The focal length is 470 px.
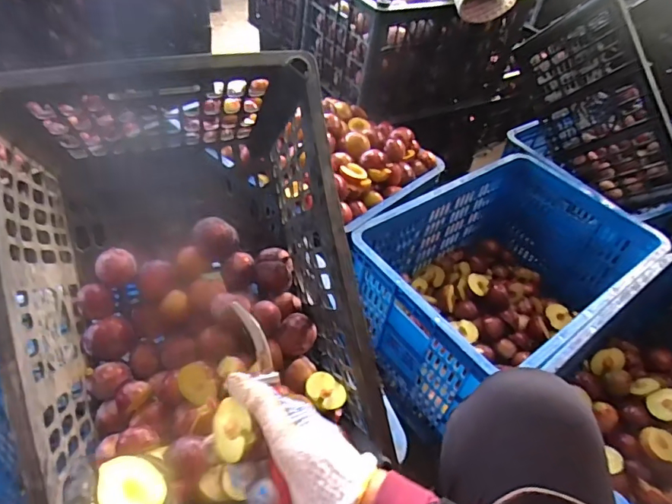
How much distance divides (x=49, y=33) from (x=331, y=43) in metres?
0.639

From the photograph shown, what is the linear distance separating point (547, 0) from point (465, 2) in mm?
1404

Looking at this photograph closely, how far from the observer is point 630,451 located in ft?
2.721

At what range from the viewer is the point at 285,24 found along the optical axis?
1303 millimetres

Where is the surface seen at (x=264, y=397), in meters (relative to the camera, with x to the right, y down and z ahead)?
(-0.057, 0.114, 0.374)

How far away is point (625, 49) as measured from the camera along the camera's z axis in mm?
958

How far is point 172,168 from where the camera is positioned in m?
0.722

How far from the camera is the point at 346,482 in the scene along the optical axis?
0.349m

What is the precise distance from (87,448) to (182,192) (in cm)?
37.5

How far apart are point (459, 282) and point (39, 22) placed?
1.070 meters

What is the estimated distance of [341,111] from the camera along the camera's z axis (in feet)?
3.322

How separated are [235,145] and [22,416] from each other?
452 mm

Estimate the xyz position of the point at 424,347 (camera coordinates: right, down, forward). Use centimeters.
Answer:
(15.0, 16.3, 81.4)

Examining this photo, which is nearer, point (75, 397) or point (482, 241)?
point (75, 397)

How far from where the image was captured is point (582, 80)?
108.0 cm

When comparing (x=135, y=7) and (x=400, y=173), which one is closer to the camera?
(x=400, y=173)

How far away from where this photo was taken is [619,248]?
0.989m

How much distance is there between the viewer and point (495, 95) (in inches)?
52.33

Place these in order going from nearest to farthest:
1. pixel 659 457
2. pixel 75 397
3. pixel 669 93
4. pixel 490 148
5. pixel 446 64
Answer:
1. pixel 75 397
2. pixel 659 457
3. pixel 446 64
4. pixel 669 93
5. pixel 490 148

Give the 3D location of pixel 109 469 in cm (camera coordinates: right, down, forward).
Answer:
(-15.5, 14.9, 32.5)

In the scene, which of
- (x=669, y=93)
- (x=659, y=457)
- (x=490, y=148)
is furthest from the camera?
(x=490, y=148)

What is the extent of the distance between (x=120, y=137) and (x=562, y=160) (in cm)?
103.7
